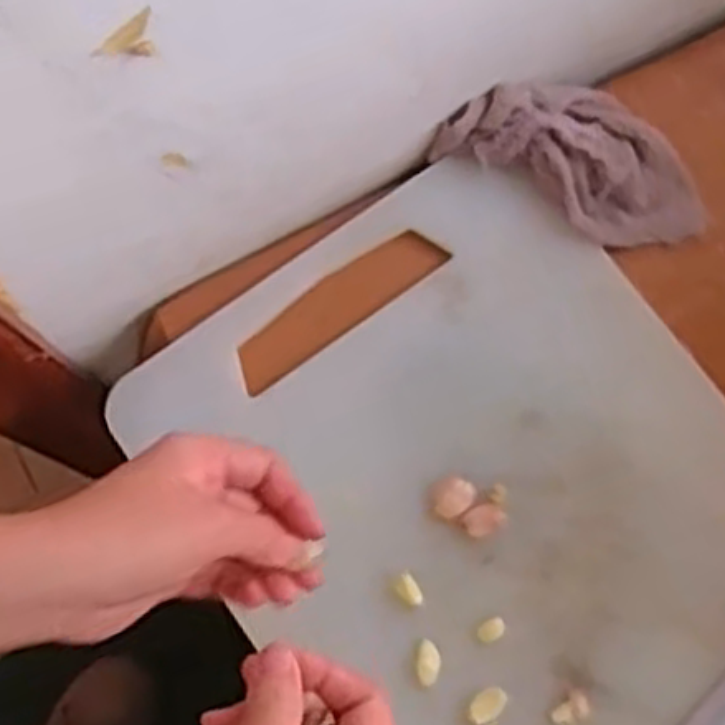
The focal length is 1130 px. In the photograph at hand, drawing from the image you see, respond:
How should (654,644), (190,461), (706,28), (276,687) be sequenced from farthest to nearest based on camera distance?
(706,28) → (654,644) → (190,461) → (276,687)

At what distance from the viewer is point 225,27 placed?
411mm

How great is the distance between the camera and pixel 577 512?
1.905ft

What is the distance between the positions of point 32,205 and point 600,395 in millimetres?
300

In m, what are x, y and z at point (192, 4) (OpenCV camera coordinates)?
(-0.059, -0.125, 0.391)

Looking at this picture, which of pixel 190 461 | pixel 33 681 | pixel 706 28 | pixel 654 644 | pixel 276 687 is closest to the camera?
pixel 276 687

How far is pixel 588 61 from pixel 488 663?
33.1 centimetres

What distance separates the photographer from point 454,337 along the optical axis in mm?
606

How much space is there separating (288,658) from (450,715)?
0.161 metres

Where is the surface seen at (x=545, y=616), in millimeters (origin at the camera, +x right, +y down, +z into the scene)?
(91, 126, 567)

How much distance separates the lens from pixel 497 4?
505 millimetres

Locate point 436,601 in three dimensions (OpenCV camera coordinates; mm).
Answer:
(37, 117, 568)

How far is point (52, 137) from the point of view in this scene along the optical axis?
0.425 meters

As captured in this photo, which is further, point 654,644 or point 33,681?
point 33,681

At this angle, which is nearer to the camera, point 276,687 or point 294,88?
point 276,687

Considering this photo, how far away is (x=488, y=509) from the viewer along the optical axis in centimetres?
57.6

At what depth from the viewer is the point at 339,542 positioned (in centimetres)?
57.6

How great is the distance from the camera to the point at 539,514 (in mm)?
582

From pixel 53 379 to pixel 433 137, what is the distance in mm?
239

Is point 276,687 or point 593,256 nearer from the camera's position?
point 276,687

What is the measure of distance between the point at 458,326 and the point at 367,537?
12.2cm

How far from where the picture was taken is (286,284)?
24.24 inches

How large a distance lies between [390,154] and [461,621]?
0.801ft
